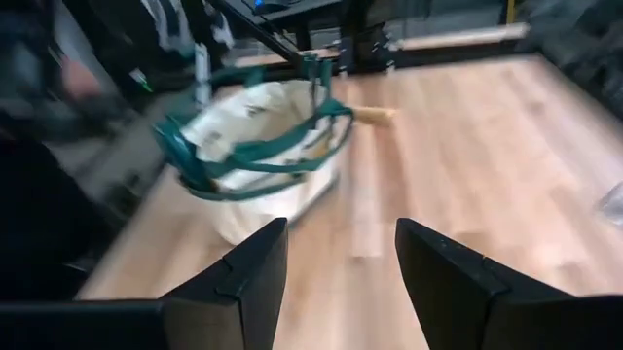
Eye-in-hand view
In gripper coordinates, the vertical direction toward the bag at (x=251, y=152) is down.
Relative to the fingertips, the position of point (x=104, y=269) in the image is lower.
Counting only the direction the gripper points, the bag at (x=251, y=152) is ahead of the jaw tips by 20 centimeters.
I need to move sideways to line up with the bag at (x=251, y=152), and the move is 8 centimeters to the left.
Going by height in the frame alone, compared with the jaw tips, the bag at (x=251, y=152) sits higher.
